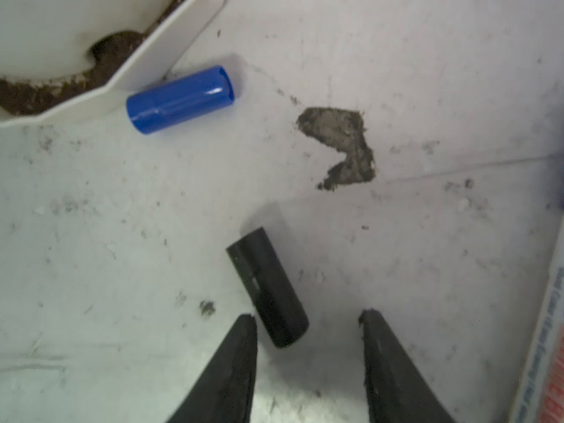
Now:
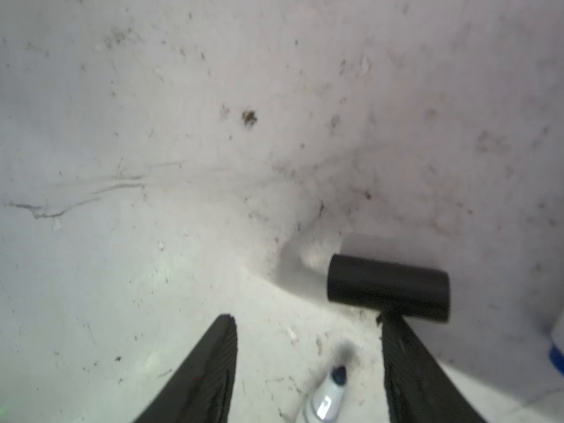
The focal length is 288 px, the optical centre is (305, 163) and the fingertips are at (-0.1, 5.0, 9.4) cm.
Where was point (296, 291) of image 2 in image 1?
out of view
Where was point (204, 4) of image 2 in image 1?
[175, 197]
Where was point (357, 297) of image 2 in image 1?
out of view
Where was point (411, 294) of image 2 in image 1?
out of view
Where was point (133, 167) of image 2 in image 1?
[55, 345]
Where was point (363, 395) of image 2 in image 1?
out of view
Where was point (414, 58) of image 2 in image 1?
[359, 278]
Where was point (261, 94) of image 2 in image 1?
[222, 287]
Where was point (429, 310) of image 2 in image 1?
out of view
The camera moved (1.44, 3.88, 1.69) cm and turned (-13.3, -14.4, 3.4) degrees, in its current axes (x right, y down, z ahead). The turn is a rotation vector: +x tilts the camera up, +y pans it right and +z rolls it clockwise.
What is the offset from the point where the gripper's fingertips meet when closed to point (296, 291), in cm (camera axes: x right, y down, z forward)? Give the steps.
In image 1: out of view, so can't triangulate
Estimated depth ≈ 10.8 cm
Right of the camera ≈ -0.3 cm
Down from the camera ≈ 4.5 cm
Offset = (right, down, depth) - fingertips = (-0.3, 4.5, 10.8) - (-0.1, 5.0, 9.4) = (-0.2, -0.5, 1.4) cm
Between the fingers? maybe
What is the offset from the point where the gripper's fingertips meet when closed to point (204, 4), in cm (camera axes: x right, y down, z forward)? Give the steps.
In image 1: (175, 197)
Lens distortion: small, but non-square pixels can throw off triangulation
Estimated depth ≈ 9.8 cm
Right of the camera ≈ -3.5 cm
Down from the camera ≈ -5.1 cm
Offset = (right, down, depth) - fingertips = (-3.5, -5.1, 9.8) - (-0.1, 5.0, 9.4) = (-3.4, -10.1, 0.4) cm
Between the fingers? no
